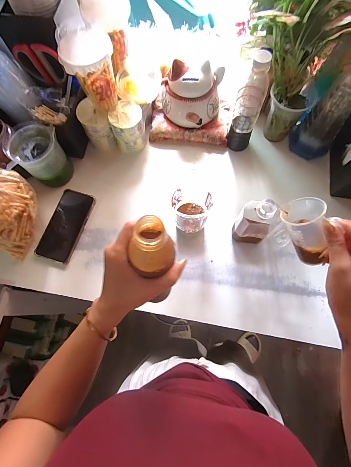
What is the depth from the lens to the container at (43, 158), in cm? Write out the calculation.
Edges: (13, 131), (72, 176)
Physical span across the line of sight ≈ 16.7 cm
Span in pixels = √((72 - 13)² + (176 - 131)²) = 74 px
Focal length ≈ 250 px
Distance = focal length × physical span / span in pixels = 250 × 16.7 / 74 = 56.4 cm
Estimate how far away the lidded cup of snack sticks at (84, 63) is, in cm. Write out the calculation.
Edges: (91, 25), (100, 110)
Physical span across the line of sight ≈ 16.8 cm
Span in pixels = √((100 - 91)² + (110 - 25)²) = 85 px
Distance = focal length × physical span / span in pixels = 250 × 16.8 / 85 = 49.4 cm
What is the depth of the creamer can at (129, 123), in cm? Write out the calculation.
Edges: (119, 100), (139, 152)
Physical span across the line of sight ≈ 13.2 cm
Span in pixels = √((139 - 119)² + (152 - 100)²) = 56 px
Distance = focal length × physical span / span in pixels = 250 × 13.2 / 56 = 58.9 cm
